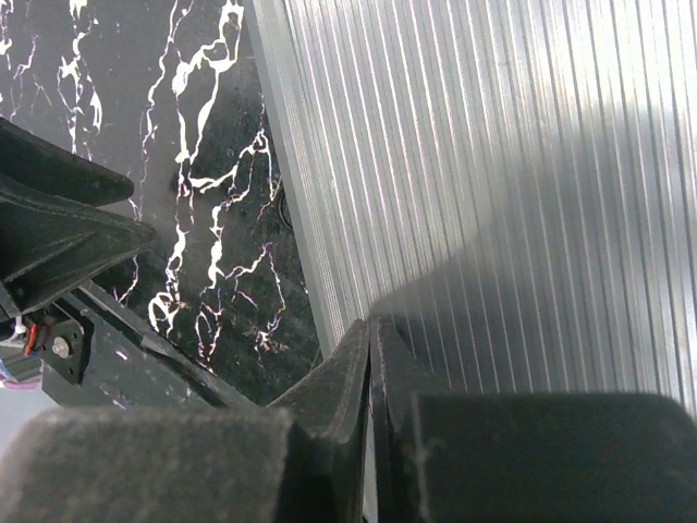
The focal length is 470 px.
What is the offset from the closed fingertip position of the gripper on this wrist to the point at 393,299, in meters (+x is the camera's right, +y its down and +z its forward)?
(0.014, -0.007, 0.004)

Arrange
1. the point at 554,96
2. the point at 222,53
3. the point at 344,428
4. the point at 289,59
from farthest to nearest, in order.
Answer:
the point at 222,53 > the point at 289,59 > the point at 554,96 > the point at 344,428

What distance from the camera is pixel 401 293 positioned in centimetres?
15.2

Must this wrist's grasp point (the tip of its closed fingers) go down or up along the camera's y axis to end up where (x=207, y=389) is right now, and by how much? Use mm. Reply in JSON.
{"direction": "down", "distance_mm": 76}

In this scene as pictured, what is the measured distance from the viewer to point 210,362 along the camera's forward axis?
13.65 inches

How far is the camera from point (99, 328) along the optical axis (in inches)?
16.31

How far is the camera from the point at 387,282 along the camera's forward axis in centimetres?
15.3

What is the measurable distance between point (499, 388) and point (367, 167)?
0.265ft

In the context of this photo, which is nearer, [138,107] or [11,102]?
[138,107]

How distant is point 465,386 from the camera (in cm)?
14.8

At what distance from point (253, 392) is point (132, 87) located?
22.3 cm

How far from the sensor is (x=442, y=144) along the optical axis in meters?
0.139

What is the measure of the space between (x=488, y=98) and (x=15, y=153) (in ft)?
0.855

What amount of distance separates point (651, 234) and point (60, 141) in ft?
1.334

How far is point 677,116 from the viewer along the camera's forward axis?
11.0 centimetres

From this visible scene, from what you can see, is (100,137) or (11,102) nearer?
(100,137)

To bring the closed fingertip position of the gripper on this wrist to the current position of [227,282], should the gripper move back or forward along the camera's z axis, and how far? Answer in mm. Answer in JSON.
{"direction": "forward", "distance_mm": 172}

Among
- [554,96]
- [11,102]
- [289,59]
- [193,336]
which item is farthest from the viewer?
[11,102]

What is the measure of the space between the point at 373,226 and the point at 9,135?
225 mm

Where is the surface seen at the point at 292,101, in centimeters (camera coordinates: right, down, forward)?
(-1.8, -5.3, 16.0)

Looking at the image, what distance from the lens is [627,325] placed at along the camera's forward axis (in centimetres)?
12.5

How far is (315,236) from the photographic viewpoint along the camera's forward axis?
16.4 centimetres

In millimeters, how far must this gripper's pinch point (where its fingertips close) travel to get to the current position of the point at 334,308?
17

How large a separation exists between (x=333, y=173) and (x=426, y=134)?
1.33 inches

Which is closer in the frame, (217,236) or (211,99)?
(211,99)

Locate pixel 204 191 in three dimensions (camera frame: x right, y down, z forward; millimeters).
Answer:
(-93, -46, 313)

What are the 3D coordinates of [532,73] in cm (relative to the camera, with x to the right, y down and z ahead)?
(4.9, -5.0, 12.3)
